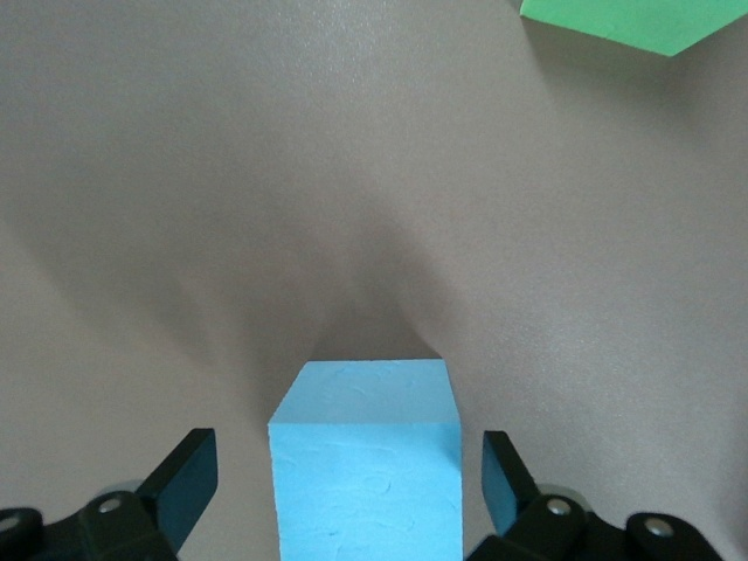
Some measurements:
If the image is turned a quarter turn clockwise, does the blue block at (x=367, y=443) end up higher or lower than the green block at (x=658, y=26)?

Higher.

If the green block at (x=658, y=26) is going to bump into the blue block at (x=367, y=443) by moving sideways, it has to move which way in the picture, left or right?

Left.

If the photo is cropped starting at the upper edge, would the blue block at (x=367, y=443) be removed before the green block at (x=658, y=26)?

No.

